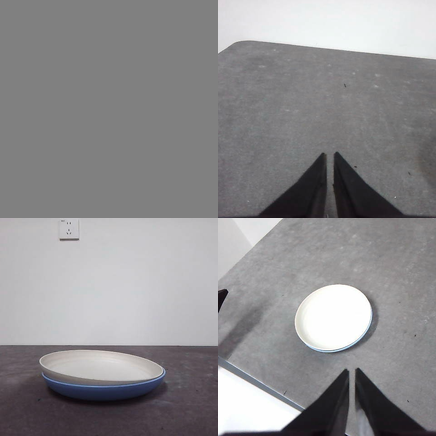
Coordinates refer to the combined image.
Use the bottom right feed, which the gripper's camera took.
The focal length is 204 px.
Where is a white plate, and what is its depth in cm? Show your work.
Location: (333, 317)
Endpoints: (298, 335), (368, 300)
Apparent size = √((368 − 298)² + (335 − 300)²) = 78 px
Actual size ≈ 20.3 cm
Depth = focal length × actual size / apparent size = 204 × 20.3 / 78 = 53.1 cm
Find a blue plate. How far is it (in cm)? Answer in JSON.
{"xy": [358, 339], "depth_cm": 48.5}
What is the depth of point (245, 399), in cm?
49.4
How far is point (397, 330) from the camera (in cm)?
49.6
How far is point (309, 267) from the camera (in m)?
0.710
